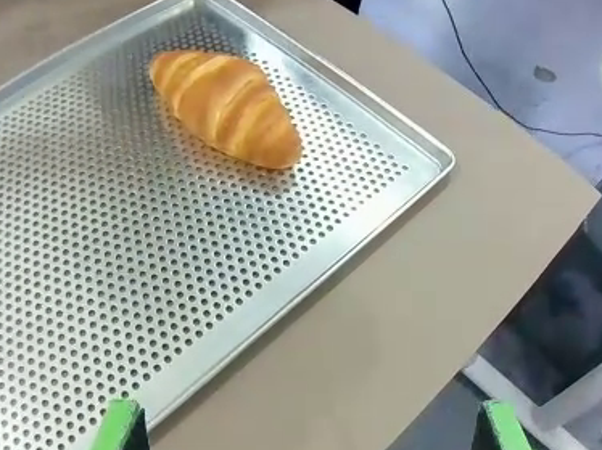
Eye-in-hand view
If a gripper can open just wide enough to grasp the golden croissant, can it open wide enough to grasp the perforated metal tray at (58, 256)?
no
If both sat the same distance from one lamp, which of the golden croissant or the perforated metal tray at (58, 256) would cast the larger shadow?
the perforated metal tray
